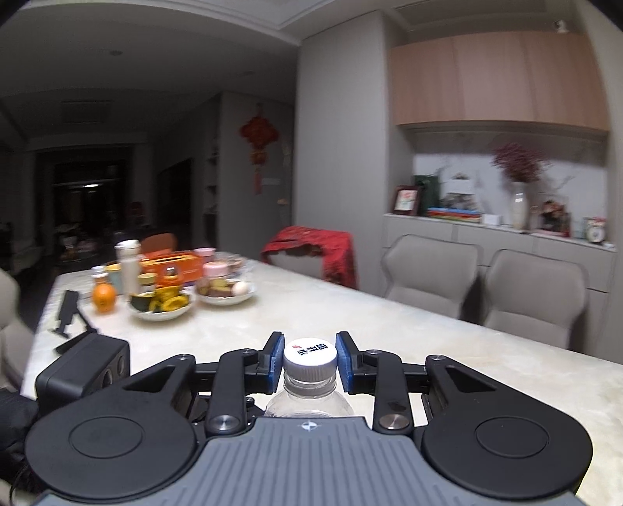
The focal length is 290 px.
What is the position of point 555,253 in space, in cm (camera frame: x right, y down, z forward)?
(106.5, -7.1, 92.2)

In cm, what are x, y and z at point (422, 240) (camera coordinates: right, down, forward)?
(52.2, -13.4, 127.9)

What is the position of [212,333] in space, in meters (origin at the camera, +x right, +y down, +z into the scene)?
(-0.200, 0.131, 0.562)

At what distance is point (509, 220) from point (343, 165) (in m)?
1.059

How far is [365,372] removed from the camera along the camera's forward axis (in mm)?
93

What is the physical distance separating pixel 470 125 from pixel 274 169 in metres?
2.602

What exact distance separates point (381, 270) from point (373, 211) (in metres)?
0.342

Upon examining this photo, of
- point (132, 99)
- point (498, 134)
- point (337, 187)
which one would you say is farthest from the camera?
point (132, 99)

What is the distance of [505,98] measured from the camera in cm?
101.6

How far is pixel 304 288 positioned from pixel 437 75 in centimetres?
140.8

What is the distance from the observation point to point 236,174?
3176 mm

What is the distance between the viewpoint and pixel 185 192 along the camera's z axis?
3.804 meters

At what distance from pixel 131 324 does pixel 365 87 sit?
1.713 meters

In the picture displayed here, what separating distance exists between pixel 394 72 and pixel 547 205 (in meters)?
1.177

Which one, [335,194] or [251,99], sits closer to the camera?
[335,194]

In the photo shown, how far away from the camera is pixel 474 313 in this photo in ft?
4.103

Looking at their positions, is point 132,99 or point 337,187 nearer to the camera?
point 337,187

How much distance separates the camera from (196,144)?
3.433 metres

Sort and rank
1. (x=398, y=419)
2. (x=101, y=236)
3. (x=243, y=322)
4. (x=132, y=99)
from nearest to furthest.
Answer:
(x=398, y=419), (x=243, y=322), (x=132, y=99), (x=101, y=236)

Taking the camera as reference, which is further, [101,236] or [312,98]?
[101,236]

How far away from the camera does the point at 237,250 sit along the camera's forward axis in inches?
132.42

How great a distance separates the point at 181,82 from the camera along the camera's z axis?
252.6 cm

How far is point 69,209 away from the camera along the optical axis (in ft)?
12.923
